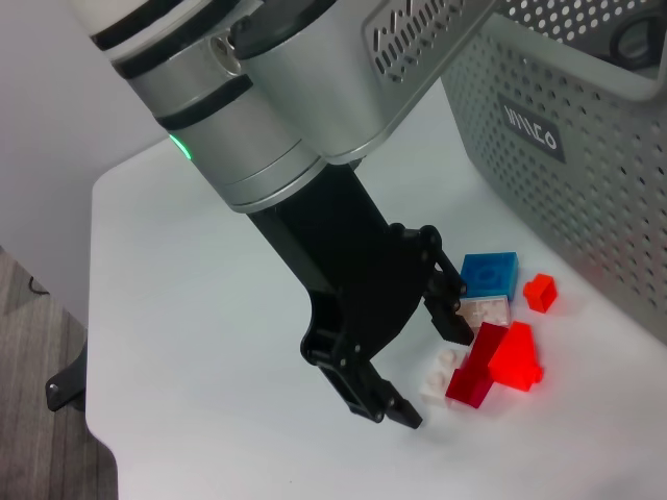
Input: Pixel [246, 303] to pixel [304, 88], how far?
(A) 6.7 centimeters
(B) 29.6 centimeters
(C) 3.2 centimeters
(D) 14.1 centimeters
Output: (B)
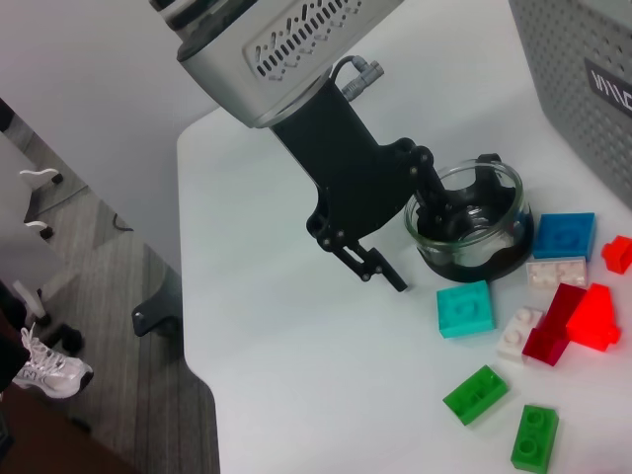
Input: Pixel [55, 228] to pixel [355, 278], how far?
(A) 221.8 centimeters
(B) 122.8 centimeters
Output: (A)
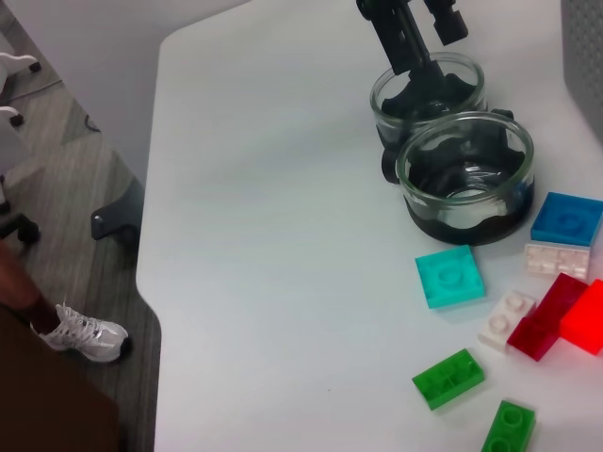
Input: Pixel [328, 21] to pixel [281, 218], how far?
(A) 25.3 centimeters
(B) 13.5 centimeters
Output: (A)
